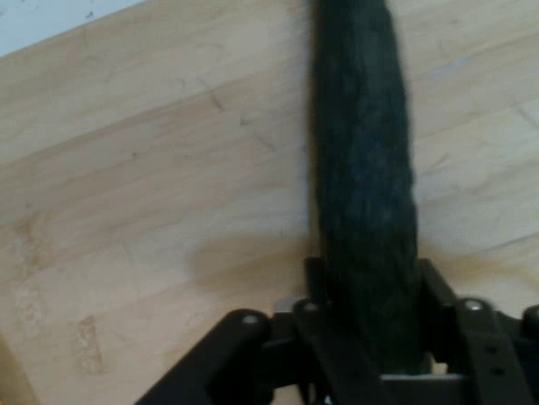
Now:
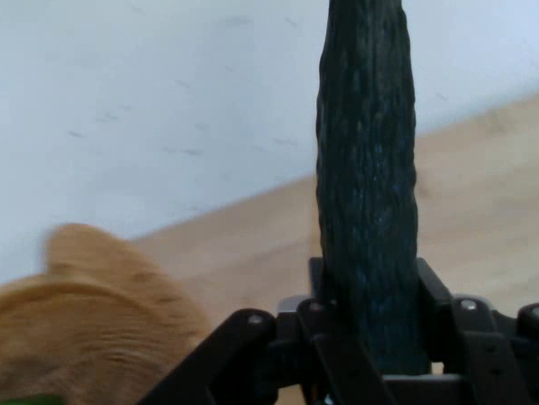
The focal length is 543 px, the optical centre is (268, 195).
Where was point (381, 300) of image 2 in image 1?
moved
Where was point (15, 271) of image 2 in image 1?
out of view
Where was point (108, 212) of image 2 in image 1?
out of view
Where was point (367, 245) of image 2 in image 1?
moved
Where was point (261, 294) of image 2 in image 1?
[61, 219]
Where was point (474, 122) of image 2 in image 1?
out of view
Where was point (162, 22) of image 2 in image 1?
out of view
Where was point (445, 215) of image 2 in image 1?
hidden
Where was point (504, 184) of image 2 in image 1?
[455, 25]
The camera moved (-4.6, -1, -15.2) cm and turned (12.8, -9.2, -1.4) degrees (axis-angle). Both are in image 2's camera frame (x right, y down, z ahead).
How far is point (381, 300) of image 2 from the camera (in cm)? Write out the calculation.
Match in image 1: it moved, so can't triangulate
Depth ≈ 15.1 cm
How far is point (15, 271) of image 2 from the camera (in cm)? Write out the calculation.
Match in image 1: out of view, so can't triangulate
Depth ≈ 46.0 cm
